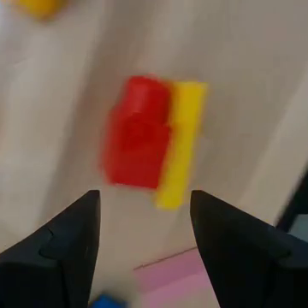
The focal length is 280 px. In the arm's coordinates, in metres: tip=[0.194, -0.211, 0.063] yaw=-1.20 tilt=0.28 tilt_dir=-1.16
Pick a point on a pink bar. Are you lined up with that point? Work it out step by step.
Pink bar: at (171, 274)
Going straight down, the gripper lands at: (117, 171)
Gap right in the image ≈ 0.052 m
Gap up in the image ≈ -0.107 m
Image right, in the arm's axes = (cos(yaw), sin(yaw)) = (cos(-1.20), sin(-1.20)) = (0.362, -0.932)
Image up, in the arm's axes = (-sin(yaw), cos(yaw)) = (0.932, 0.362)
Move = gap right · image right + gap up · image up = 0.052 · (0.362, -0.932) + (-0.107) · (0.932, 0.362) = (-0.081, -0.087) m
Goal = tip + move = (0.194, -0.211) + (-0.081, -0.087) = (0.113, -0.298) m
Length of the move = √((-0.081)² + (-0.087)²) = 0.119 m
Lined up (within 0.02 m)? 0.119 ≥ 0.02, so no
